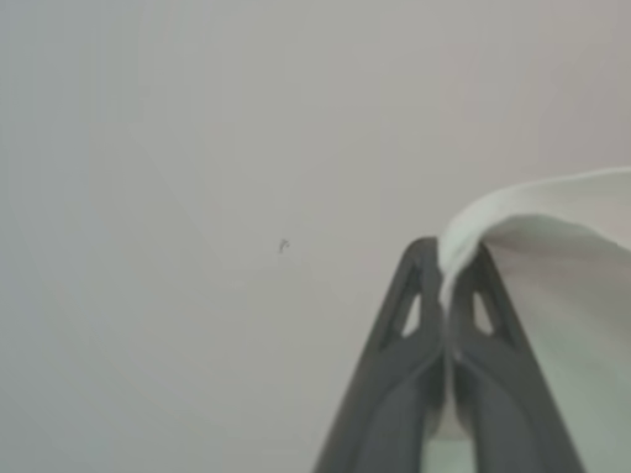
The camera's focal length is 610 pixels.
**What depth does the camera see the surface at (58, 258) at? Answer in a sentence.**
The depth of the surface at (58, 258) is 15.5 inches.

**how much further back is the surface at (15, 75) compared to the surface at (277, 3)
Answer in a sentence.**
The surface at (15, 75) sits deeper in the scene than the surface at (277, 3), by 2.6 inches.

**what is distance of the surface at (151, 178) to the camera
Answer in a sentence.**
The surface at (151, 178) is at a depth of 14.0 inches.

